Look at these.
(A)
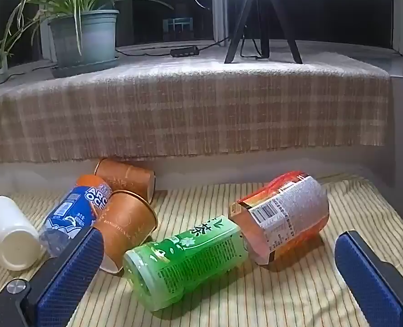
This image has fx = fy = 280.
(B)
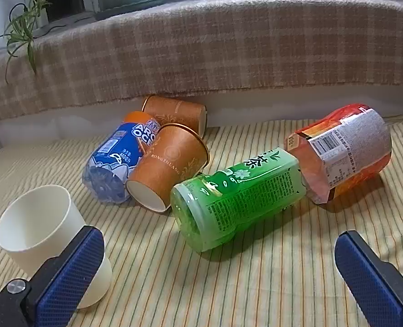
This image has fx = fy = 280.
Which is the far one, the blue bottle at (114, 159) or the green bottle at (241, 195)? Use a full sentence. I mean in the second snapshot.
When the blue bottle at (114, 159) and the green bottle at (241, 195) are compared by camera distance, the farther is the blue bottle.
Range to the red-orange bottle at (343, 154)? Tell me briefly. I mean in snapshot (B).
The red-orange bottle at (343, 154) sits 0.235 m from the camera.
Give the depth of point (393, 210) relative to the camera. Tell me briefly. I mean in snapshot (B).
The z-distance from the camera to point (393, 210) is 0.240 m.
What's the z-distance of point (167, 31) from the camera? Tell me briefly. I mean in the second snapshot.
The camera is separated from point (167, 31) by 0.360 m.
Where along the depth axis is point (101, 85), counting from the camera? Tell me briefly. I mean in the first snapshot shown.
Point (101, 85) sits 0.389 m from the camera.
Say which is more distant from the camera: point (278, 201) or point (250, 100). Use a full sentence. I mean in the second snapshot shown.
Checking point (278, 201) against point (250, 100), the farther from the camera turns out to be point (250, 100).
